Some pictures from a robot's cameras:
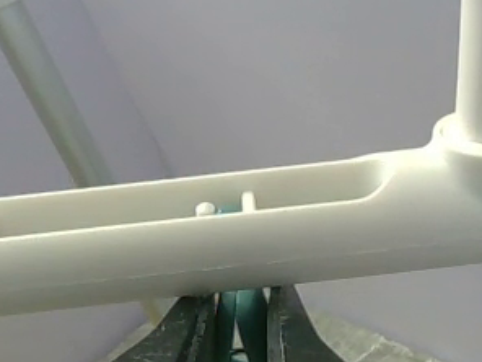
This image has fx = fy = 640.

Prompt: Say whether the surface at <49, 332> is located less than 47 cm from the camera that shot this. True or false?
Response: False

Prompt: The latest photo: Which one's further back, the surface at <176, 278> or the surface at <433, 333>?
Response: surface at <433, 333>

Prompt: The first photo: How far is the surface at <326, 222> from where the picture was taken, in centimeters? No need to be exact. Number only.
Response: 12

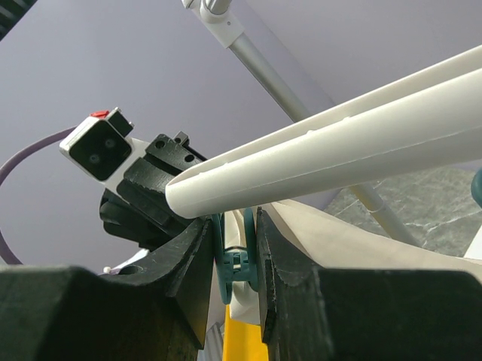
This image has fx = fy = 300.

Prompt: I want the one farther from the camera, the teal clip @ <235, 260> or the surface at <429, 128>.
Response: teal clip @ <235, 260>

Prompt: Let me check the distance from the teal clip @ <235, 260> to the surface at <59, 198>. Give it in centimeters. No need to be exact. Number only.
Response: 71

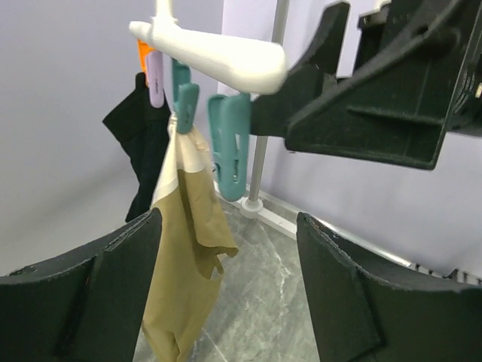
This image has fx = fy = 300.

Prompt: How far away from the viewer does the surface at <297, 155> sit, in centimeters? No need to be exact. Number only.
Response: 77

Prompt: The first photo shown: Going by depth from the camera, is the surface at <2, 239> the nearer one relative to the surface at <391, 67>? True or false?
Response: True

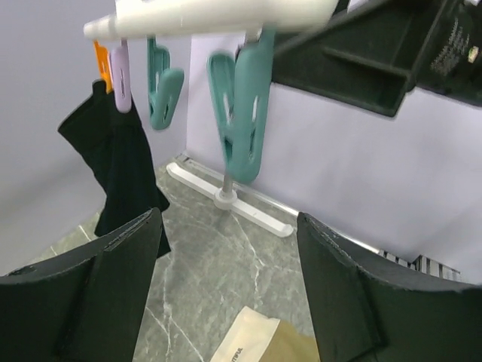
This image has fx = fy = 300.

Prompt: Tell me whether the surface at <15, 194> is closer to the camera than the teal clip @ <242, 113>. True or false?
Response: False

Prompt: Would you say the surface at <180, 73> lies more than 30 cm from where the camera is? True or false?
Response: False

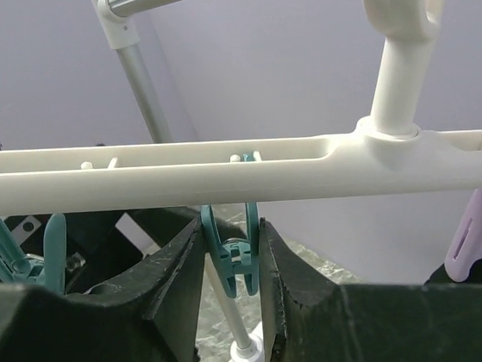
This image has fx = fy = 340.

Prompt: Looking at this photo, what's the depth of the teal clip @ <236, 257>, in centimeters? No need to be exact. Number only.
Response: 15

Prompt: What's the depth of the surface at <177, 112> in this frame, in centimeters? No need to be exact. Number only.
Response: 88

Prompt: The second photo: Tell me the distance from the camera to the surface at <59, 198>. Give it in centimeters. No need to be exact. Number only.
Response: 69

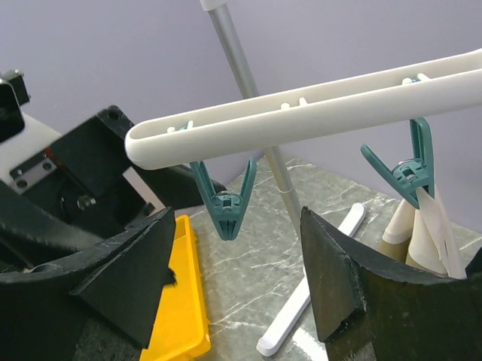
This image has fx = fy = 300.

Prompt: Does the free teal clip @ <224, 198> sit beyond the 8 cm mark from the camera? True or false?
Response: True

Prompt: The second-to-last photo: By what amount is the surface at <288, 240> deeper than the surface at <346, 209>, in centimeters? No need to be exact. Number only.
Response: 20

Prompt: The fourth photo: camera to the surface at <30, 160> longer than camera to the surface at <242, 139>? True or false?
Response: True

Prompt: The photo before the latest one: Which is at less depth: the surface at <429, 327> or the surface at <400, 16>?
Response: surface at <429, 327>

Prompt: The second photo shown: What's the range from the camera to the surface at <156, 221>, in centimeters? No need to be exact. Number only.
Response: 24

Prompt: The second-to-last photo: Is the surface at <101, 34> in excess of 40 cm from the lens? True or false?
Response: True

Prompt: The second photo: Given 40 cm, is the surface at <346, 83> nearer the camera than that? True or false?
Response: False

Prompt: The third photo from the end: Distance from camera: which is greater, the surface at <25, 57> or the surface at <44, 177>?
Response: surface at <44, 177>

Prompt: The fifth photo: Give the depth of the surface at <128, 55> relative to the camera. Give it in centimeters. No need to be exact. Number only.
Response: 31

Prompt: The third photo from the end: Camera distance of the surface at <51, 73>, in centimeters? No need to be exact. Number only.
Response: 46

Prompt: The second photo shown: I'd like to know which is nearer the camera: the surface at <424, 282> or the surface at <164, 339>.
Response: surface at <424, 282>

